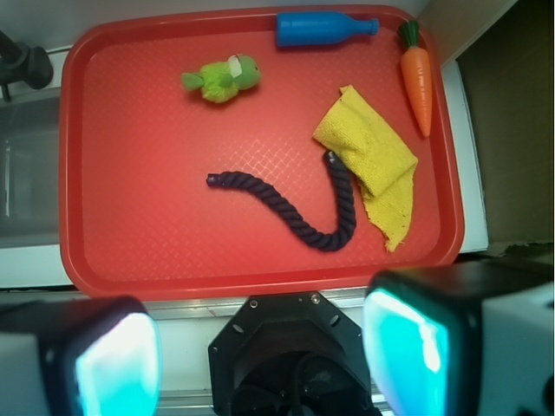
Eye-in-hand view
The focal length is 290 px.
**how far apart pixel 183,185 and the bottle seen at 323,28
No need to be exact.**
about 213 mm

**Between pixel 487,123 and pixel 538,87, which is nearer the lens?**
pixel 538,87

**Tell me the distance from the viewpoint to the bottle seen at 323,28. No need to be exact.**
about 281 mm

